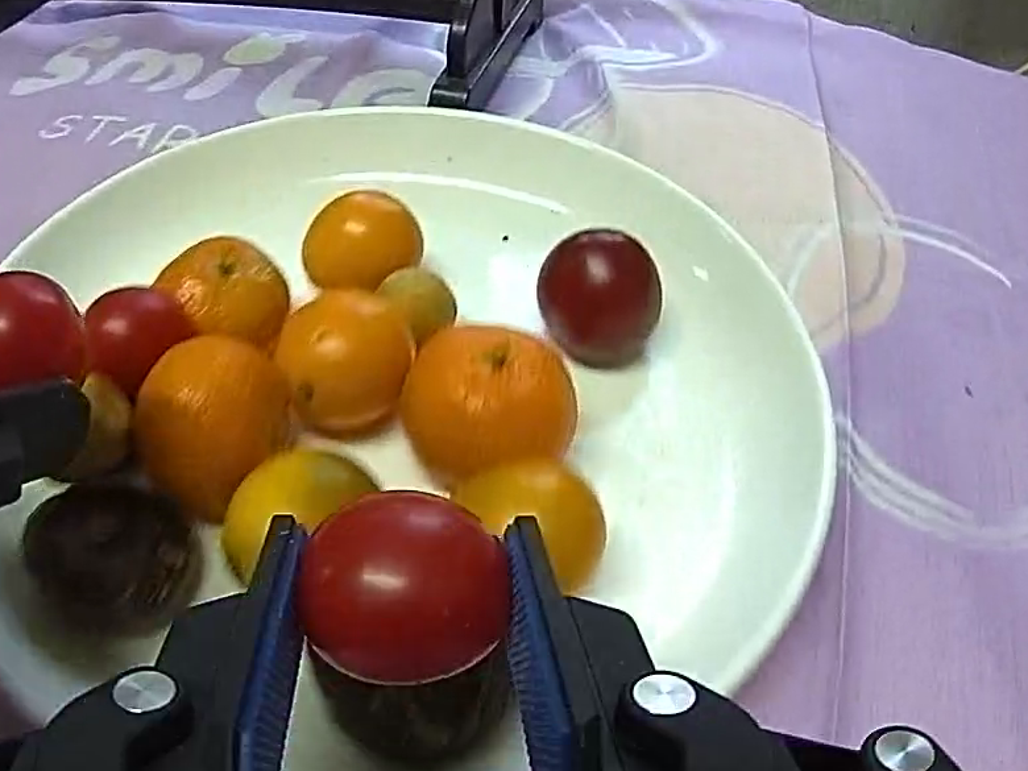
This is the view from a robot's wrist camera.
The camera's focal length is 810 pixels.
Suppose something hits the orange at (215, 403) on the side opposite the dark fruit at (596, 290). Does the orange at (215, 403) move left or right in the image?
Right
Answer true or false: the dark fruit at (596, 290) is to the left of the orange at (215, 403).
False
